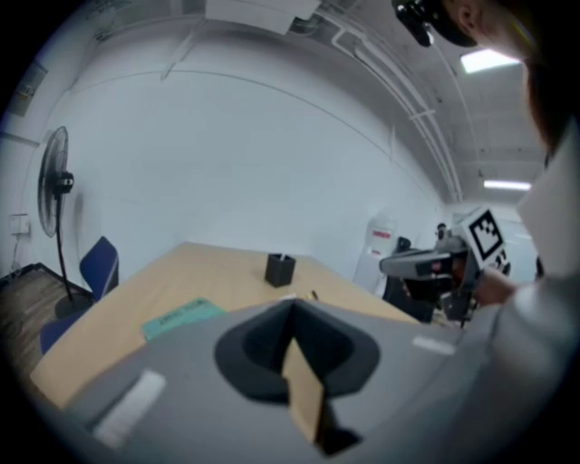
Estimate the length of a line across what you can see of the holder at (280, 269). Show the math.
Actual span ≈ 11.8 cm
Edge pixels: (265, 268), (294, 272)
Span in pixels = sqrt((294 - 265)^2 + (272 - 268)^2) = 29 px
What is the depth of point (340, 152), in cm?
111.0
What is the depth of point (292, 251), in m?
1.094
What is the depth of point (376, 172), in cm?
132.8
